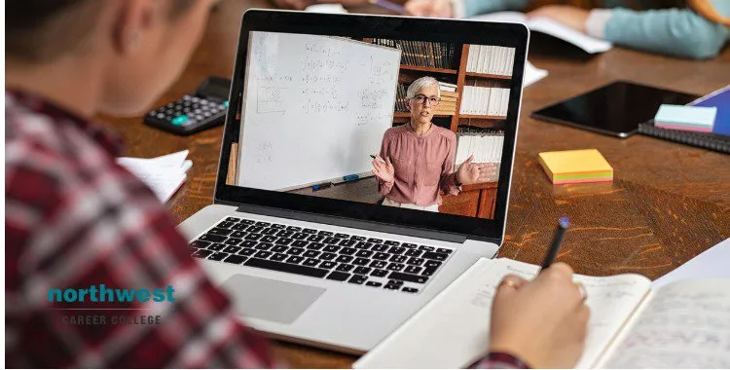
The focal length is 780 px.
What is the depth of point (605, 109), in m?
1.363
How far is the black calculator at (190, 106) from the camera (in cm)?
132.9
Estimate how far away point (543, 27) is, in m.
1.757
